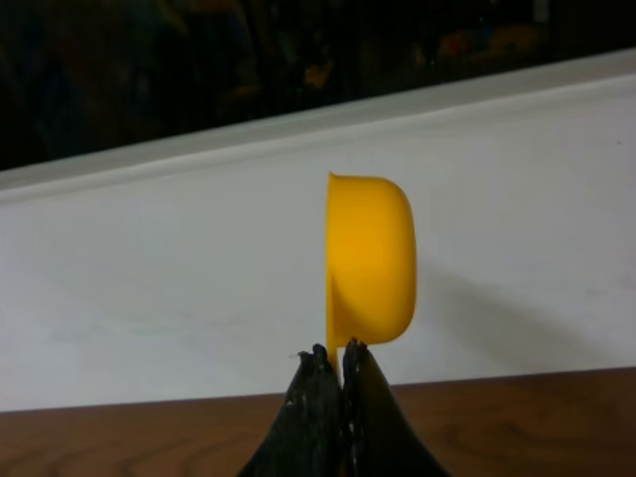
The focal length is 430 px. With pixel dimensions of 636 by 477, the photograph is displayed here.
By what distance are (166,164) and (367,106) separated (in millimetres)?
219

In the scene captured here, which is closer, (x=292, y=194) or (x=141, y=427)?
(x=292, y=194)

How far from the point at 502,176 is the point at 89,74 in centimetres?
118.9

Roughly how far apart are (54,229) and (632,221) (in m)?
0.646

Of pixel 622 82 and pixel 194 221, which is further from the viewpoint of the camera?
pixel 194 221

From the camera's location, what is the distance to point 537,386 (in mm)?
544

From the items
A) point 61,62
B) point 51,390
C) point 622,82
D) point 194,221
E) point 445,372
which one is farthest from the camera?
point 61,62

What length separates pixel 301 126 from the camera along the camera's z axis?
434 mm

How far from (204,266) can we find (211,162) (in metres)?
0.136

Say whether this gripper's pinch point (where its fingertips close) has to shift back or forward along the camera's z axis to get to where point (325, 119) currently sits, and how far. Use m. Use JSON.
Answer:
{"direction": "forward", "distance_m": 0.337}

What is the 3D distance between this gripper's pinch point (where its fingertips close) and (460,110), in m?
0.362

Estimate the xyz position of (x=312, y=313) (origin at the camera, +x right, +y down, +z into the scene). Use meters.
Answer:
(-0.007, 0.094, 0.542)

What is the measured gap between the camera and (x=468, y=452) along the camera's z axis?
0.493m

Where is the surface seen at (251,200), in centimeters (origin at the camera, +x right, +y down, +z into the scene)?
(-7.2, -4.1, 46.8)

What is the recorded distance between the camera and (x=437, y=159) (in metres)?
0.423

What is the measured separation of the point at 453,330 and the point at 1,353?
0.646 meters

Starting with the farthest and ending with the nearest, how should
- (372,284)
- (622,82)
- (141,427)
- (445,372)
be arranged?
(141,427), (445,372), (622,82), (372,284)

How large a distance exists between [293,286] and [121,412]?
14.56 inches

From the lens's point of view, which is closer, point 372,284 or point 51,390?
point 372,284

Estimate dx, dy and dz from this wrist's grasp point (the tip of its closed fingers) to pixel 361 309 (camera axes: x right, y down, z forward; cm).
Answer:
(0.8, -1.8, 0.6)

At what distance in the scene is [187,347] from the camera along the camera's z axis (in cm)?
59.4

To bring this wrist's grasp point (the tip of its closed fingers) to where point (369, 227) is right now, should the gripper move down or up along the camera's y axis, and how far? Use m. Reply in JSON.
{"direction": "up", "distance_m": 0.037}

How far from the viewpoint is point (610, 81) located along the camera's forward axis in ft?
1.203

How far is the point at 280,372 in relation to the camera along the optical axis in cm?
60.2

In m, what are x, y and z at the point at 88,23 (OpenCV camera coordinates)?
(-0.609, -0.572, 1.141)

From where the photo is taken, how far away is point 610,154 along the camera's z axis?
1.321 feet

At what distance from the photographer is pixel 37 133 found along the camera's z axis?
1274mm
